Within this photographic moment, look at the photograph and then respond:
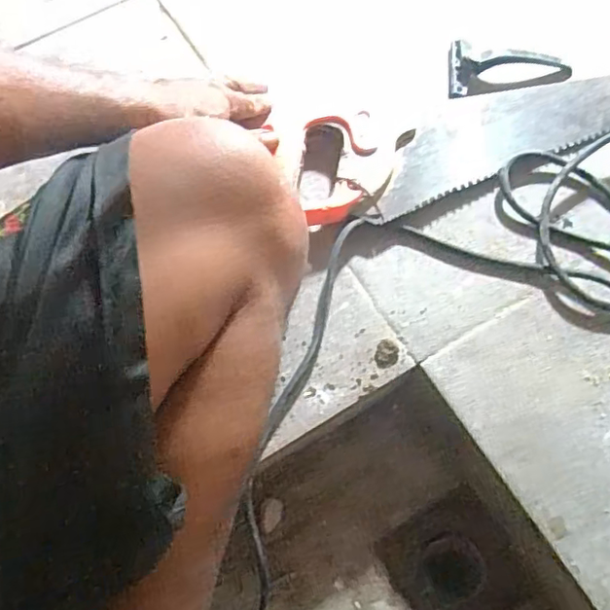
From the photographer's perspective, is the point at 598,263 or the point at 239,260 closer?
the point at 239,260

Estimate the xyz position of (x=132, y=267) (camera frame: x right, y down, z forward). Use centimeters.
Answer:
(-9.8, -2.2, 34.3)

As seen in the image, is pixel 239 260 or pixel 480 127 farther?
pixel 480 127

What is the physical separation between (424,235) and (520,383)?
0.495ft

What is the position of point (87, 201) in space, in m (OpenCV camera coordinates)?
(-0.130, -0.061, 0.358)

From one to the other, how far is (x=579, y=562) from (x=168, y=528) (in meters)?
0.30

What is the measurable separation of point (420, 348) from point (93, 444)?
278mm

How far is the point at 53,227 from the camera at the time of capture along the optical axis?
352mm

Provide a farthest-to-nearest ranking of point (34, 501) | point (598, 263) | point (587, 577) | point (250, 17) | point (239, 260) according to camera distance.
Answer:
point (250, 17) → point (598, 263) → point (587, 577) → point (239, 260) → point (34, 501)

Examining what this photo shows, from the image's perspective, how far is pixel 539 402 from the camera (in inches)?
19.19

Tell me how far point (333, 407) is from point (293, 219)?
16.6 cm

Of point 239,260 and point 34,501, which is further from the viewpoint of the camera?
point 239,260

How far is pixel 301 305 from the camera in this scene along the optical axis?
522 millimetres

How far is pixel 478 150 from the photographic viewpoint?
22.44 inches

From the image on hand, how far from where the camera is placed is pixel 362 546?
0.55m

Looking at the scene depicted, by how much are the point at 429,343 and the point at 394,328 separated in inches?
1.25

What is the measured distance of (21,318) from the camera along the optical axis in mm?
337

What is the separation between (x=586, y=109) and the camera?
0.58 meters

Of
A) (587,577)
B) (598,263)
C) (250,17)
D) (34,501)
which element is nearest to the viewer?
(34,501)

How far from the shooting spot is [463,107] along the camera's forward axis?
23.09 inches

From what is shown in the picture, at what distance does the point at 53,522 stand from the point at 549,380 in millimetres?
379

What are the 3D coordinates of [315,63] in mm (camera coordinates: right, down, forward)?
(24, -546, 1365)

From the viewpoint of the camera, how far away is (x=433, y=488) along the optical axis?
1.838 ft
